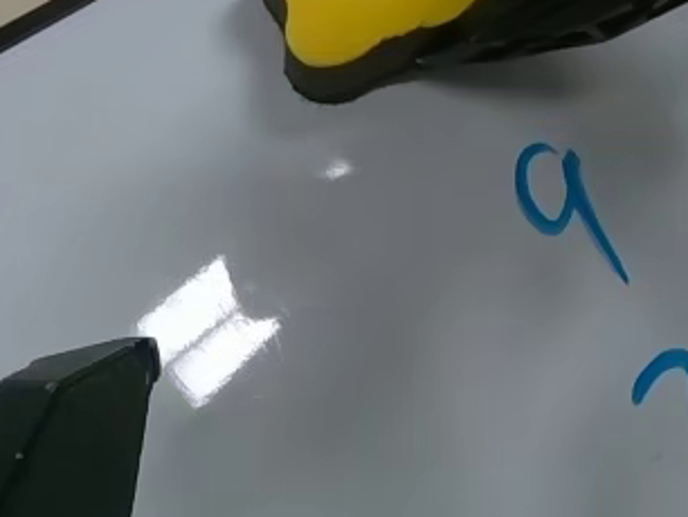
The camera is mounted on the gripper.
Relative to the camera, is the spot at pixel column 664, row 286 nearer than the spot at pixel column 288, row 450?

no

Depth estimate for the spot at pixel column 246, row 111, please. [centimetres]

19 cm

Where along the depth axis is the spot at pixel column 410, row 327, counting from the camera, in centimetres?

18 cm

